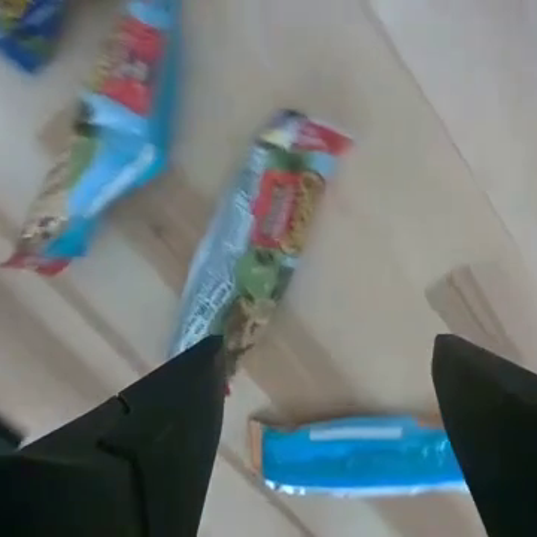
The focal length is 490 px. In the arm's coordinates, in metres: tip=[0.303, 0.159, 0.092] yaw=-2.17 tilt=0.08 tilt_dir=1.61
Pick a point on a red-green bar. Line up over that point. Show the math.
Red-green bar: at (254, 240)
Where the gripper would land: (326, 219)
Error right in the image ≈ -0.027 m
Error up in the image ≈ -0.003 m
Image right, in the arm's axes = (cos(yaw), sin(yaw)) = (cos(-2.17), sin(-2.17)) = (-0.564, -0.826)
Image up, in the arm's axes = (-sin(yaw), cos(yaw)) = (0.826, -0.564)
Move = error right · image right + error up · image up = -0.027 · (-0.564, -0.826) + (-0.003) · (0.826, -0.564) = (0.013, 0.024) m
Target = tip + move = (0.303, 0.159) + (0.013, 0.024) = (0.316, 0.183) m
Length of the move = √(0.013² + 0.024²) = 0.027 m
Lined up to begin with (within 0.02 m)? 0.027 ≥ 0.02, so no
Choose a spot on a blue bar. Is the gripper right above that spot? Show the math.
Blue bar: at (358, 455)
Where the gripper would land: (326, 219)
Error right in the image ≈ 0.020 m
Error up in the image ≈ -0.110 m
Image right, in the arm's axes = (cos(yaw), sin(yaw)) = (cos(-2.17), sin(-2.17)) = (-0.564, -0.826)
Image up, in the arm's axes = (-sin(yaw), cos(yaw)) = (0.826, -0.564)
Move = error right · image right + error up · image up = 0.020 · (-0.564, -0.826) + (-0.110) · (0.826, -0.564) = (-0.102, 0.046) m
Target = tip + move = (0.303, 0.159) + (-0.102, 0.046) = (0.201, 0.205) m
Length of the move = √((-0.102)² + 0.046²) = 0.112 m
Lined up (within 0.02 m)? 0.112 ≥ 0.02, so no
